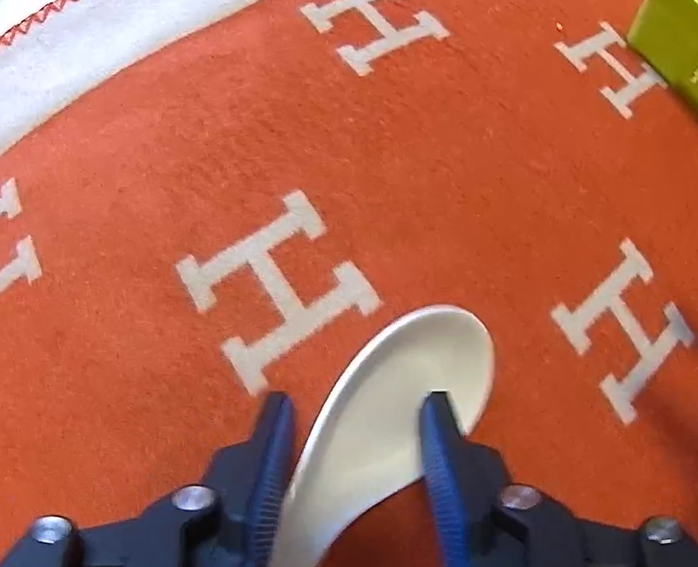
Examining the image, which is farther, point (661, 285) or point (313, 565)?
point (661, 285)

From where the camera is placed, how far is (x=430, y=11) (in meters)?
0.18

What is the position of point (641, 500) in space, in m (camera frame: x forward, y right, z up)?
(0.125, 0.093, -0.070)

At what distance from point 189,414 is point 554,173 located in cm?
14.1

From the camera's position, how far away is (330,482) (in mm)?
111

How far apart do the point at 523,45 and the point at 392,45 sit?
5.6 cm

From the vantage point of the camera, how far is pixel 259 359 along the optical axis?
134 millimetres

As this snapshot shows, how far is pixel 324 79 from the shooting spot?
16.5 cm

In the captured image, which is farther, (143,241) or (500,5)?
(500,5)

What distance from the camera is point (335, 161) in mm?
155

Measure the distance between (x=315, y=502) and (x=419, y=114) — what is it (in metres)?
0.13

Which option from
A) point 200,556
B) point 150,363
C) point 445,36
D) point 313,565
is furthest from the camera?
point 445,36

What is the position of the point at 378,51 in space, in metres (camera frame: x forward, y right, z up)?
(0.170, 0.011, 0.088)

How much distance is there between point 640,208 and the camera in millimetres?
156

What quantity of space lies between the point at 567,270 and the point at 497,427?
56mm

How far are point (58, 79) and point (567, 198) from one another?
0.663 feet

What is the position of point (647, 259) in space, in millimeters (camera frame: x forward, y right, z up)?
(150, 105, 8)

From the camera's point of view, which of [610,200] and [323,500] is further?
[610,200]

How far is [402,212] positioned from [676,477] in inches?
5.09

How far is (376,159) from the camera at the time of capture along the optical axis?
0.510ft

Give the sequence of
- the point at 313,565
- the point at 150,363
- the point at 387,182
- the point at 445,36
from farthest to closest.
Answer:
the point at 445,36 > the point at 387,182 > the point at 150,363 > the point at 313,565

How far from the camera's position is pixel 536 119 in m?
0.17

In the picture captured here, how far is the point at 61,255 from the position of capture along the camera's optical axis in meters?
0.14
